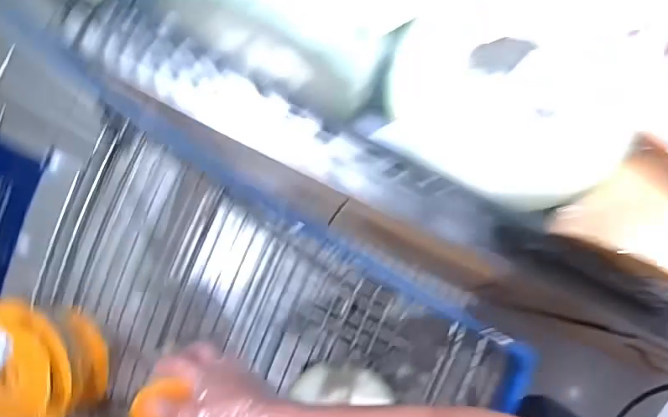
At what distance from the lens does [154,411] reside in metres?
0.499

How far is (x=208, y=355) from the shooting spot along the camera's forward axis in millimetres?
552

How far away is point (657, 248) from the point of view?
1.025 feet

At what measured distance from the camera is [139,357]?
2.484 feet

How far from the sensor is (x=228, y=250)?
2.545 ft

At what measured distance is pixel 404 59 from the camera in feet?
1.143

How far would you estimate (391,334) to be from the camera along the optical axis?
0.759m

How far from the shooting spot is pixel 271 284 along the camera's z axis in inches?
31.02
